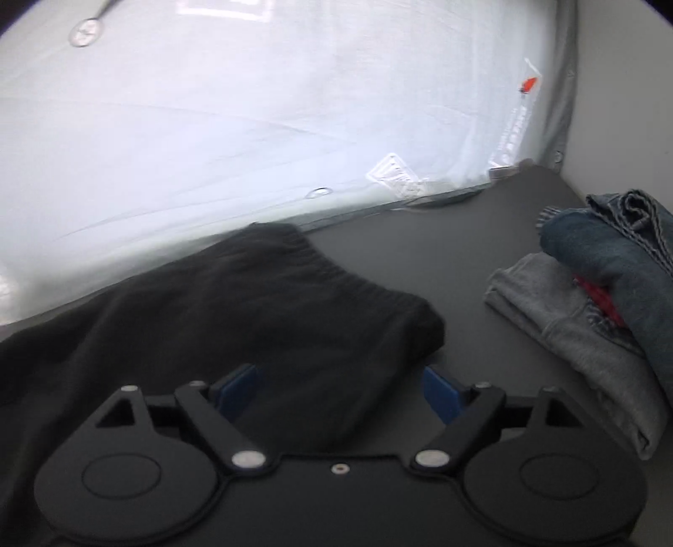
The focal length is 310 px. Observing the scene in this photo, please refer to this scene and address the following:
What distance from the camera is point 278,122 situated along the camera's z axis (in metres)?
0.26

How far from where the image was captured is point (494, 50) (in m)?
0.30

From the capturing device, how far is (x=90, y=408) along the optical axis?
0.17 m

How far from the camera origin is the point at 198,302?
0.27 metres

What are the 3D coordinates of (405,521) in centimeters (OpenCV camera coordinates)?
(1.0, 3.7, 4.1)

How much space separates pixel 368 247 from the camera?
36.6cm

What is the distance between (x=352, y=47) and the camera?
0.23 m

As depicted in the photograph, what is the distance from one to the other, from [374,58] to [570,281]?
0.986 ft

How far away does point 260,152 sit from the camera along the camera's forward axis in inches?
10.78

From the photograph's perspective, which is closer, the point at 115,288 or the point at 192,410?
the point at 192,410

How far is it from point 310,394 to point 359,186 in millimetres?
258

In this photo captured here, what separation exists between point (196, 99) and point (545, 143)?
59.8cm

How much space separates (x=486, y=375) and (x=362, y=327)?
0.358 feet

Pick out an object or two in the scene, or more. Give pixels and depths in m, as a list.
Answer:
- grey garment (567, 329): 0.220 m

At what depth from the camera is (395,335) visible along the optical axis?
230 mm

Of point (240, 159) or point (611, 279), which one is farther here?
point (240, 159)

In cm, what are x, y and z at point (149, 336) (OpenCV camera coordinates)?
(-16.6, 3.6, 23.3)

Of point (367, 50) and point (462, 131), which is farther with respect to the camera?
point (462, 131)
